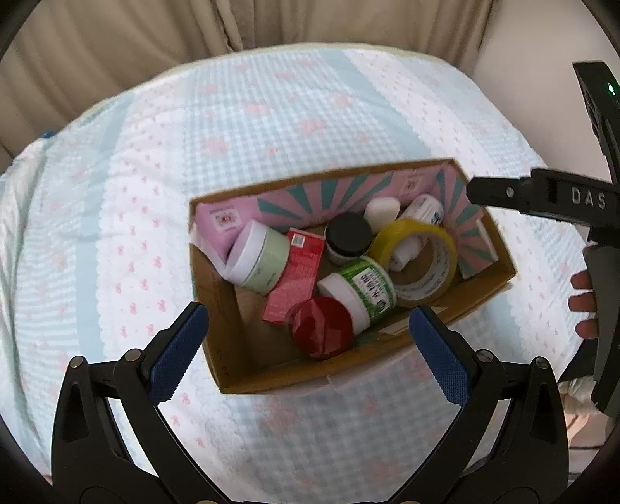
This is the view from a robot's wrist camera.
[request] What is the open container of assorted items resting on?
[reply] It is resting on a bed-like surface covered with a patterned cloth.
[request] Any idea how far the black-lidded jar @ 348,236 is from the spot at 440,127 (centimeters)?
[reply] Somewhere around 37.7 cm.
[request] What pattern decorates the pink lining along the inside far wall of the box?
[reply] teal radiating stripes
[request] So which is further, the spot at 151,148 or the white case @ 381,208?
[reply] That's the spot at 151,148.
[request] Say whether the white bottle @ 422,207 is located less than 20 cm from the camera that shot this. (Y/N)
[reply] N
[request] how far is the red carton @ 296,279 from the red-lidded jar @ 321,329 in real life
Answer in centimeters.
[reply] Looks like 6.3 cm.
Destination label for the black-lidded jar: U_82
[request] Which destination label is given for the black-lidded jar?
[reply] U_82
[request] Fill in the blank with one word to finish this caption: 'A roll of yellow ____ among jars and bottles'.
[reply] tape
